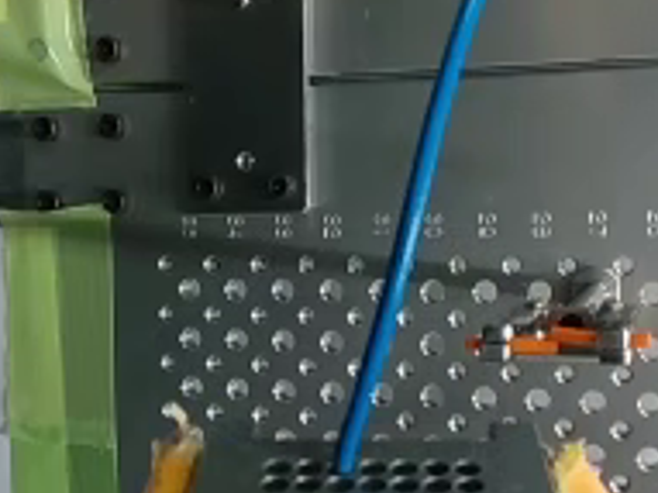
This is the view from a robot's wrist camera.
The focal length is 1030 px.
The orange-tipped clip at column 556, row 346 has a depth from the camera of 0.224 meters.
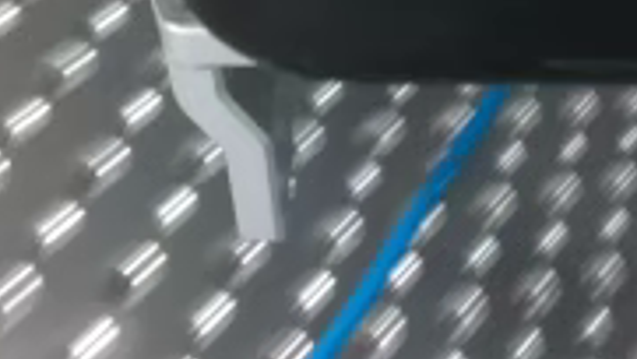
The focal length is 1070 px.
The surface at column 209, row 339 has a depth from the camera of 0.173 meters.
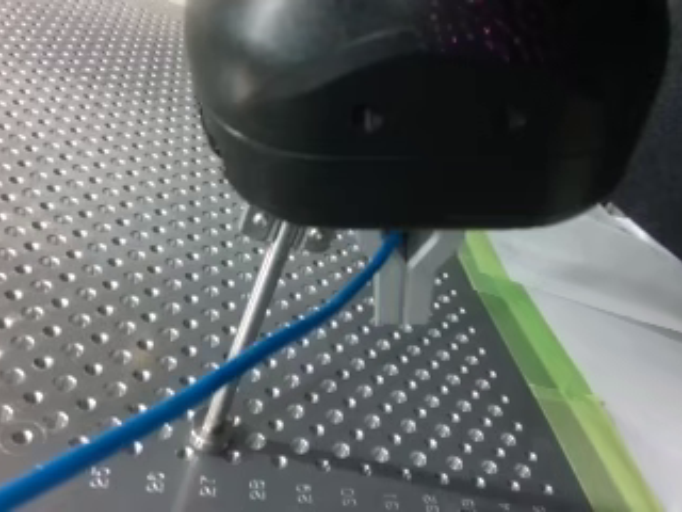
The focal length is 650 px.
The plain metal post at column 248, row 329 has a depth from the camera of 0.240 meters.
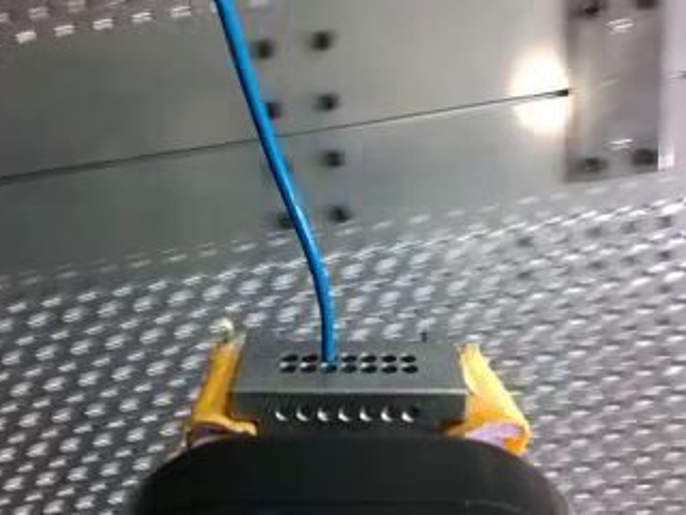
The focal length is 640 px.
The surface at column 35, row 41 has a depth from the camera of 0.334 meters.
